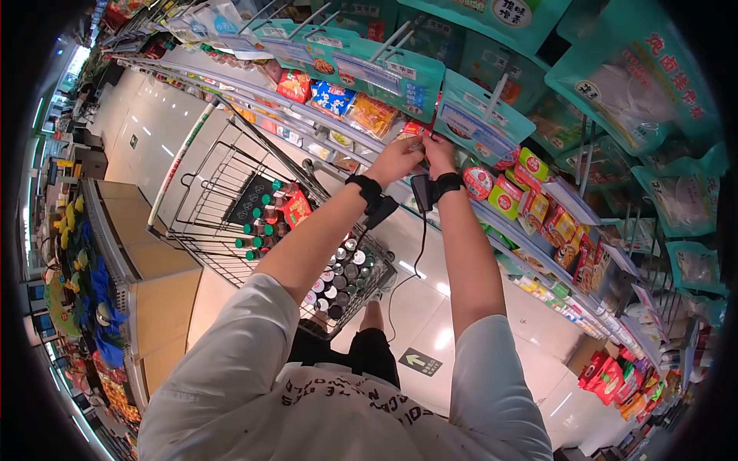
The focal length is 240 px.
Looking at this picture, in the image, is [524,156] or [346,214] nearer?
[346,214]

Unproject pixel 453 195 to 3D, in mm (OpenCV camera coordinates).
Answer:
(137, -59, 393)

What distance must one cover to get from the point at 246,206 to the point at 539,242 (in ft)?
3.243

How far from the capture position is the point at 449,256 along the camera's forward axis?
37.2 cm

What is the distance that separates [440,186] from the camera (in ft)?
1.367

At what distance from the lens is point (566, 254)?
50.9cm

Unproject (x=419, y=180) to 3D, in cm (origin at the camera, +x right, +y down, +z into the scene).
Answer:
(8.1, -8.9, 42.1)

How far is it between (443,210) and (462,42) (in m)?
0.297

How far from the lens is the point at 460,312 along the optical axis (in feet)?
1.072

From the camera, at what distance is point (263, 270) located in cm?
28.9

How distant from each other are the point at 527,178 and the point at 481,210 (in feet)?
0.459

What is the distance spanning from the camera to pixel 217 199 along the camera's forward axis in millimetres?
687

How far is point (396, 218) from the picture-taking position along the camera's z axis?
4.691ft

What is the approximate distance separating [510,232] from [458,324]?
34.6 centimetres

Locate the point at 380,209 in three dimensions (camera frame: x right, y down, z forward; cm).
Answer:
(1.1, -3.5, 41.2)

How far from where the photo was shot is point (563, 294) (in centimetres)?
95.3

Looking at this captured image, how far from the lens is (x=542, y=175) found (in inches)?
17.91

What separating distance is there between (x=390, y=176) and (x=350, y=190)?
0.077 m

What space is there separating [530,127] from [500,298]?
0.799 ft
